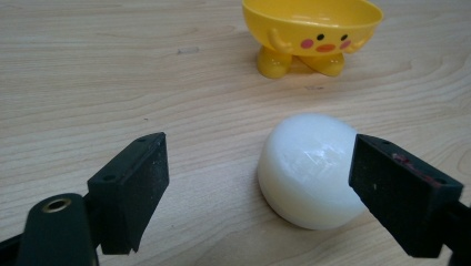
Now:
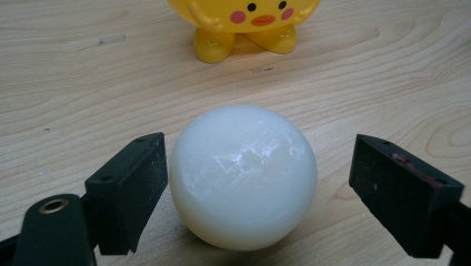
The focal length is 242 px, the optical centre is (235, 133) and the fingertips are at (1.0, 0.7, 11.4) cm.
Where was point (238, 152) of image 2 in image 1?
[321, 149]
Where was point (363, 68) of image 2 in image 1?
[400, 94]
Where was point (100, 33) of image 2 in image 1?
[178, 44]
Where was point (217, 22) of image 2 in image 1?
[288, 46]
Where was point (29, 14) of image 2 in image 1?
[119, 24]
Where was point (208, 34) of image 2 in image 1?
[273, 54]
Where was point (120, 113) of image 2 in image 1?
[202, 112]
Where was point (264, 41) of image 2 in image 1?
[316, 64]
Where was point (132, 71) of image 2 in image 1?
[208, 78]
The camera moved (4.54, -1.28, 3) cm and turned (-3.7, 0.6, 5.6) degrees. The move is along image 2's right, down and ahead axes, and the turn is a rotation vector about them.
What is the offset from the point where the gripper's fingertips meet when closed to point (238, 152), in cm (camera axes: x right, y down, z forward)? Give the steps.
Match in image 1: (321, 149)
Lens distortion: small
With the camera's turn undone = (321, 149) rotated by (3.7, -0.6, -5.6) degrees = (318, 125)
Parallax in x = 318 − 238 = 80 px
Pixels from centre = 318 − 235 = 83 px
Depth = (focal length × move right − pixels from centre × move ahead) ÷ parallax = (242 × 4.54 − 83 × 3) ÷ 80 = (1098.68 − 249) ÷ 80 = 849.68 ÷ 80 = 10.6 cm
Right of the camera = (x − centre x) × depth ÷ focal length = (238 − 235) × 10.6 ÷ 242 = 0.1 cm
Down from the camera = (y − centre y) × depth ÷ focal length = (152 − 133) × 10.6 ÷ 242 = 0.8 cm
From the fingertips = (right, down, depth) − fingertips = (0.1, 0.8, 10.6) − (1.0, 0.7, 11.4) = (-0.9, 0.1, -0.8) cm
Would closing now pinch that exact spot? yes
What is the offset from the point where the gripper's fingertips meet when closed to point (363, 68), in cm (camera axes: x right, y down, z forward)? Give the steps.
Match in image 1: (400, 94)
Lens distortion: small
With the camera's turn undone = (400, 94) rotated by (3.7, -0.6, -5.6) degrees = (393, 62)
Parallax in x = 393 − 363 = 30 px
Pixels from centre = 393 − 235 = 158 px
Depth = (focal length × move right − pixels from centre × move ahead) ÷ parallax = (242 × 4.54 − 158 × 3) ÷ 30 = (1098.68 − 474) ÷ 30 = 624.68 ÷ 30 = 20.8 cm
Right of the camera ≈ 11.1 cm
Down from the camera ≈ -5.7 cm
From the fingertips = (right, down, depth) − fingertips = (11.1, -5.7, 20.8) − (1.0, 0.7, 11.4) = (10.1, -6.4, 9.4) cm
Would closing now pinch that exact spot? no
